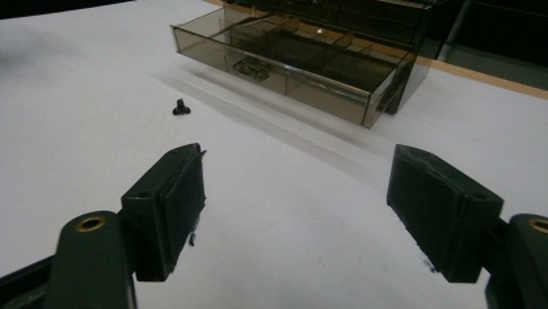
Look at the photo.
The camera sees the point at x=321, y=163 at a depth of 230 millimeters.
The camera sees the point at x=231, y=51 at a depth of 261 millimeters.
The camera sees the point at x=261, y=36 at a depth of 313 millimeters.
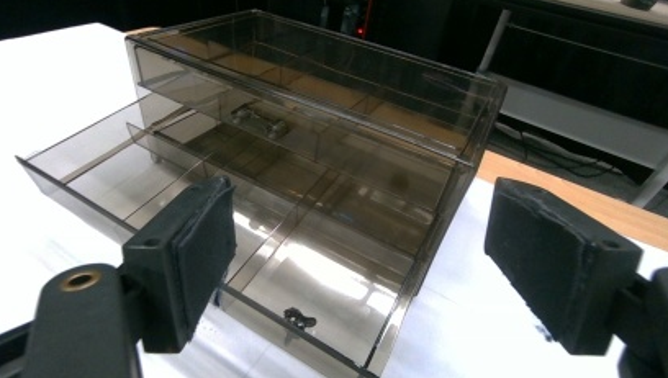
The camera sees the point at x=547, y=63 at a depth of 1400 millimeters.
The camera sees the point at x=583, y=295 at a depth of 70 millimeters.
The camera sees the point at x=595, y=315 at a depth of 70 millimeters.
